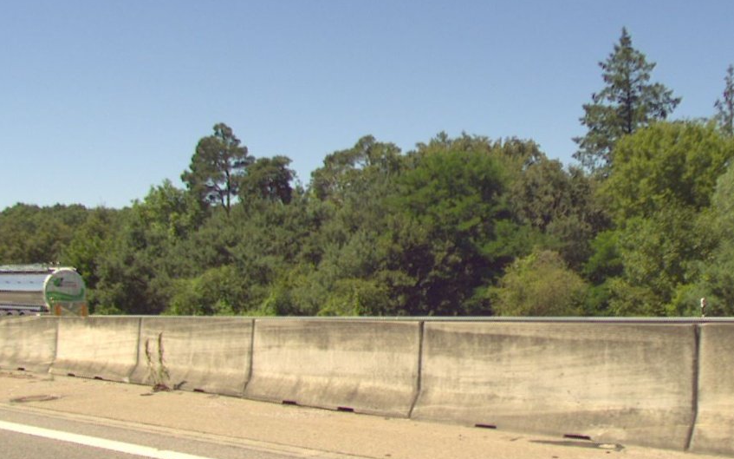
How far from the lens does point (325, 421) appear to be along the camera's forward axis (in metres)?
10.6

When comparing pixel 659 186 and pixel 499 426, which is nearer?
pixel 499 426

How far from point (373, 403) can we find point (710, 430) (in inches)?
174

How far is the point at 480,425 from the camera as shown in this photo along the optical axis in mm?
9383

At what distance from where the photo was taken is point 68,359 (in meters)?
17.5

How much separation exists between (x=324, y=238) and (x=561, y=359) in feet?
155

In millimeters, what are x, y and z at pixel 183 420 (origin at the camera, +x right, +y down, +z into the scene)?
(-2368, 2394, 11117)

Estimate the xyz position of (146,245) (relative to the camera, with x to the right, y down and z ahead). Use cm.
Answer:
(-1906, 145, 7599)

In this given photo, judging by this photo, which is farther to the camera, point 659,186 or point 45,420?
point 659,186

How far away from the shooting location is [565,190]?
60.8 m

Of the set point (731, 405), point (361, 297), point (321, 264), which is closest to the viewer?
point (731, 405)

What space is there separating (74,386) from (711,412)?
12187mm

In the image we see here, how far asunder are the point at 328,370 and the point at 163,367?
169 inches

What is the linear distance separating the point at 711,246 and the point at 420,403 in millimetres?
30230

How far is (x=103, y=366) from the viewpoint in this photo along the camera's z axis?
641 inches

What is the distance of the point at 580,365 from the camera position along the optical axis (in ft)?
28.5

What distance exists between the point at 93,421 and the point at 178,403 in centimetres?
178

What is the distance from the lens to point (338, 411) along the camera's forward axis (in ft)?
36.5

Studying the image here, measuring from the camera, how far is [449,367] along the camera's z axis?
9953mm

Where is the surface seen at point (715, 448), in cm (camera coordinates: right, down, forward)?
(311, 189, 747)

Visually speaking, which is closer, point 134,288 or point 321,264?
point 321,264

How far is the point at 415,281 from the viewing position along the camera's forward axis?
157 ft

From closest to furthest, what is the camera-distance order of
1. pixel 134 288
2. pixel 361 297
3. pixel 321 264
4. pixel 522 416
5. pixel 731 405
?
pixel 731 405, pixel 522 416, pixel 361 297, pixel 321 264, pixel 134 288
